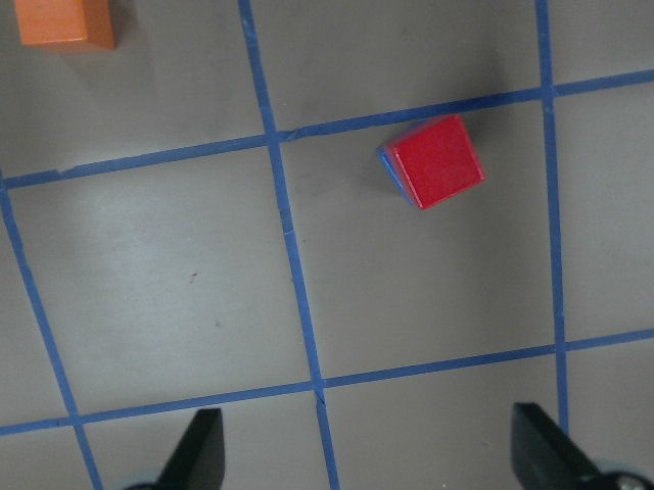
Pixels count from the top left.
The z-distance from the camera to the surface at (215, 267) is 43.3 cm.
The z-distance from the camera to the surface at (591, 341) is 45.2 cm.
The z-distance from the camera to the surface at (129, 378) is 45.9 cm.
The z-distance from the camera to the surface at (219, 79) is 39.4 cm.
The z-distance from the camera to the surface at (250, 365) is 45.6 cm.
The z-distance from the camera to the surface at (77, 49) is 37.2 cm.
